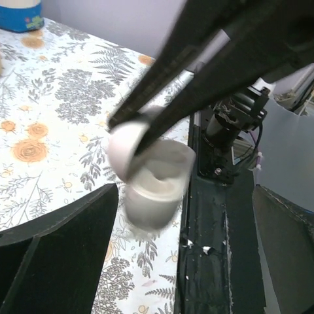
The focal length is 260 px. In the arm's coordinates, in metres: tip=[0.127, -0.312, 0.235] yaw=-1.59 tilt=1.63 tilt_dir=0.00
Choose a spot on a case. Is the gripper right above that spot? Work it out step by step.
Case: at (152, 186)
Where the gripper would land: (123, 294)
Error right in the picture ≈ -0.025 m, after correcting for the viewing angle (in raw pixels, the point is right of the landing spot)
Error up in the picture ≈ -0.024 m, after correcting for the viewing angle (in raw pixels, the point is above the landing spot)
Picture right, in the arm's axes = (cos(yaw), sin(yaw)) = (cos(-1.59), sin(-1.59)) = (-0.019, -1.000)
Picture up, in the arm's axes = (-sin(yaw), cos(yaw)) = (1.000, -0.019)
Move = error right · picture right + error up · picture up = -0.025 · (-0.019, -1.000) + (-0.024) · (1.000, -0.019) = (-0.024, 0.025) m
Goal = tip + move = (0.127, -0.312) + (-0.024, 0.025) = (0.103, -0.287) m
Length of the move = √((-0.024)² + 0.025²) = 0.035 m
Lined up (within 0.02 m)? 0.035 ≥ 0.02, so no
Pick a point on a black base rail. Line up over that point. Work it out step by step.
Black base rail: at (213, 248)
Where the gripper would land: (123, 294)
Error right in the picture ≈ 0.119 m
Error up in the picture ≈ 0.074 m
Picture right, in the arm's axes = (cos(yaw), sin(yaw)) = (cos(-1.59), sin(-1.59)) = (-0.019, -1.000)
Picture up, in the arm's axes = (-sin(yaw), cos(yaw)) = (1.000, -0.019)
Move = error right · picture right + error up · picture up = 0.119 · (-0.019, -1.000) + 0.074 · (1.000, -0.019) = (0.072, -0.120) m
Goal = tip + move = (0.127, -0.312) + (0.072, -0.120) = (0.199, -0.432) m
Length of the move = √(0.072² + (-0.120)²) = 0.140 m
Lined up to begin with (within 0.02 m)? 0.140 ≥ 0.02, so no
